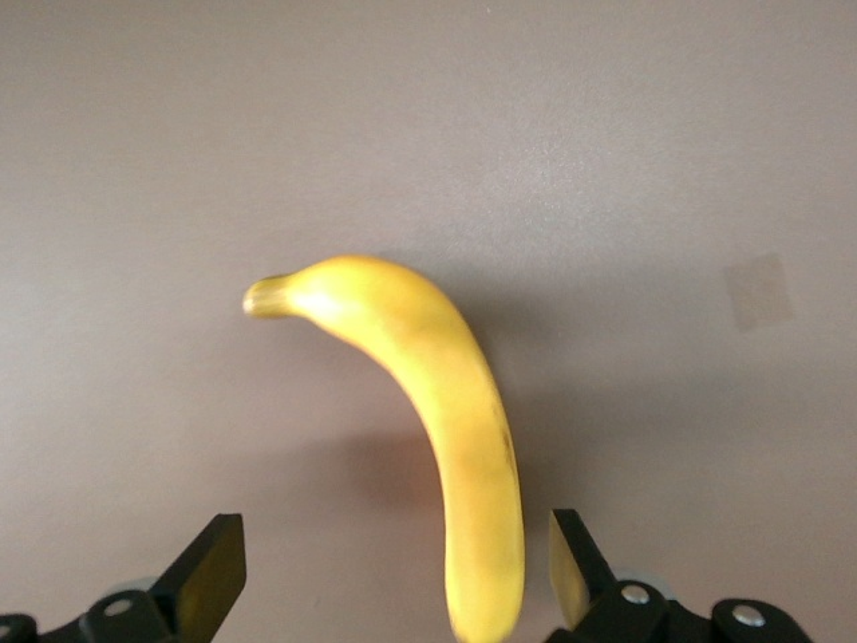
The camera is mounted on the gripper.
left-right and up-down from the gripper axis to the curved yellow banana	left 1.5 centimeters and up 6.8 centimeters
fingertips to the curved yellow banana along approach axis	5.5 centimeters
